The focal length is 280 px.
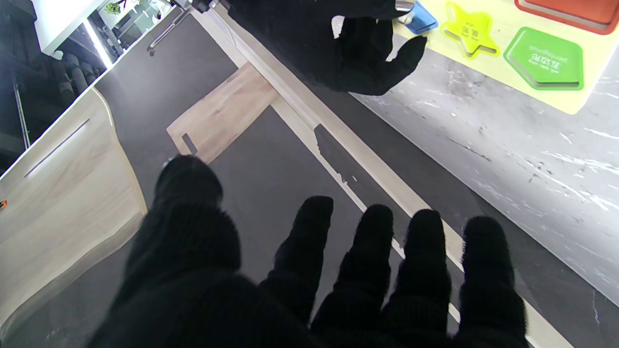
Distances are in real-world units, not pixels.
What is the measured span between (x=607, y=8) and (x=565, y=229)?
0.967 feet

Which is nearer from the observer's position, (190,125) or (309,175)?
(309,175)

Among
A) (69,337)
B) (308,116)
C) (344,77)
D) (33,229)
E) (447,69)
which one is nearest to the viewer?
(344,77)

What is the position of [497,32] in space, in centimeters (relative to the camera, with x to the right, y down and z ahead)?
(12.3, -9.2, 17.9)

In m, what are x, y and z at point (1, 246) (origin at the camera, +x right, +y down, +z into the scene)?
(-1.094, 0.259, 1.008)

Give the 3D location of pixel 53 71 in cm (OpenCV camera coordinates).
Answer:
(-184.8, -74.0, 203.4)

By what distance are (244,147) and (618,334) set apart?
29.27 inches

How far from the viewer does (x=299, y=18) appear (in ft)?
0.635

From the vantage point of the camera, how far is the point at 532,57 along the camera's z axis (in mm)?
172

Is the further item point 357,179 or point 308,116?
point 308,116

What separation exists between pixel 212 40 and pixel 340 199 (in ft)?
2.173

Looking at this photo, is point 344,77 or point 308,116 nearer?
point 344,77

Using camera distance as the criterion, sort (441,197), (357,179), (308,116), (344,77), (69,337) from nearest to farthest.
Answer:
(344,77), (441,197), (357,179), (308,116), (69,337)

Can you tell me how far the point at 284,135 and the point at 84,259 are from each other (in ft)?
2.255

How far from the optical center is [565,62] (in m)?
0.156

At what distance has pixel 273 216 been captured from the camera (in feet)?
2.100

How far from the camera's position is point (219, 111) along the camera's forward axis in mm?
786

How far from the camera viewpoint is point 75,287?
0.806 meters

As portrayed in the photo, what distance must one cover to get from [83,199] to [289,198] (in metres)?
0.702

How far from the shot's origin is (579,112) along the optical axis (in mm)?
179

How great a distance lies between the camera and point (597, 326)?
0.377 metres

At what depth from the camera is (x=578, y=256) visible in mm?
348

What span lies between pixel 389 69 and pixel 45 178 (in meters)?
1.262
